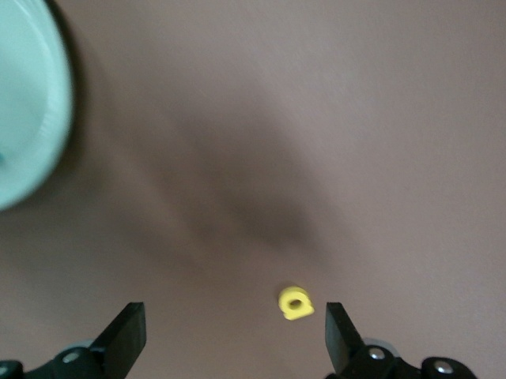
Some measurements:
- The gripper should point straight at the round pale green plate located at (35, 78). How far must it move in each in-plane direction in centimeters? Answer in JSON. Use signs: + is right and down.
- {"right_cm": -14.4, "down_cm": -13.8}
